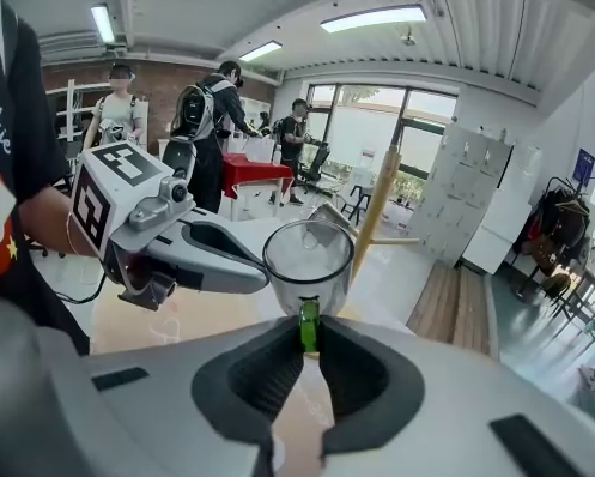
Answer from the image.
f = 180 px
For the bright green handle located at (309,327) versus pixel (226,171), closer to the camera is the bright green handle located at (309,327).
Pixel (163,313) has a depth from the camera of 316 millimetres.
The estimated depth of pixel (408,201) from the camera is 2828 millimetres.
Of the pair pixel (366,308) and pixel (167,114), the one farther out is pixel (167,114).
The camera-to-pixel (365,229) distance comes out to 235 millimetres.
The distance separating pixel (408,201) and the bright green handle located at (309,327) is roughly 3437 millimetres.
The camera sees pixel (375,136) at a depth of 3158 millimetres.
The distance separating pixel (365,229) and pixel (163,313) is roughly 413 millimetres.
